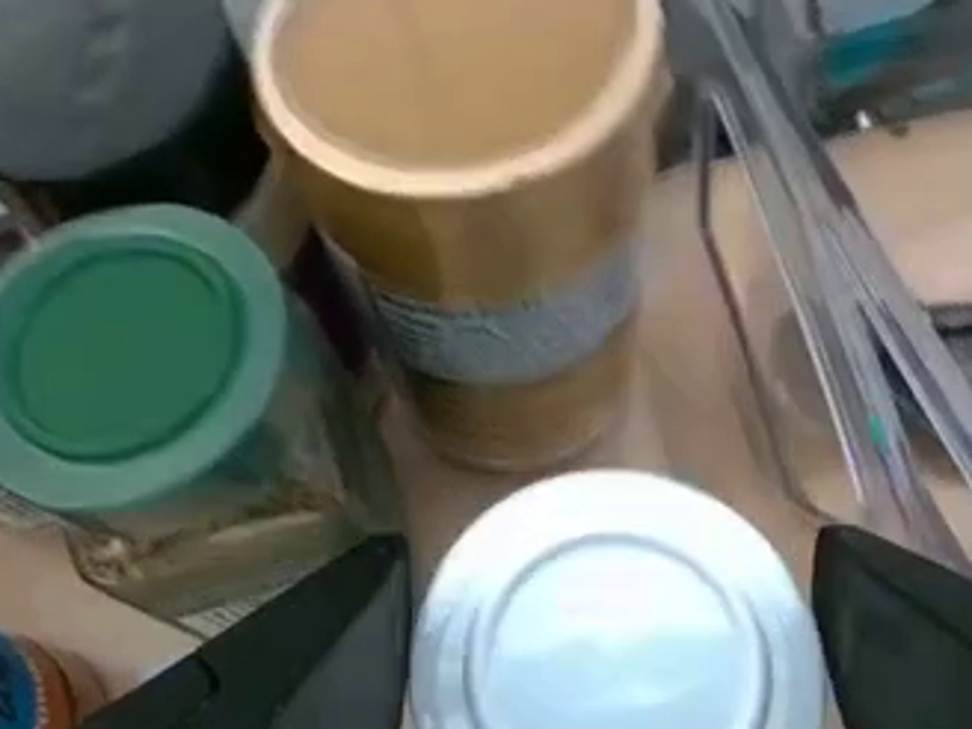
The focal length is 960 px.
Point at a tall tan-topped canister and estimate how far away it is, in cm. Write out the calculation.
Position in the image: (457, 69)
Edges: (283, 179), (650, 179)
Size in the image = 650 − 283 = 367 px
Real size ≈ 5.3 cm
Distance from the camera = focal length × real size / size in the image = 960 × 5.3 / 367 = 13.9 cm
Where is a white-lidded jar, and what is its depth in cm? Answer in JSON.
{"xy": [614, 656], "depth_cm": 10.0}
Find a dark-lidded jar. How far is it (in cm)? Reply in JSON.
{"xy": [99, 57], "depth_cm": 13.7}
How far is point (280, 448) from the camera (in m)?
0.127
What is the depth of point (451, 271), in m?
0.136
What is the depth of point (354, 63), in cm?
13.3
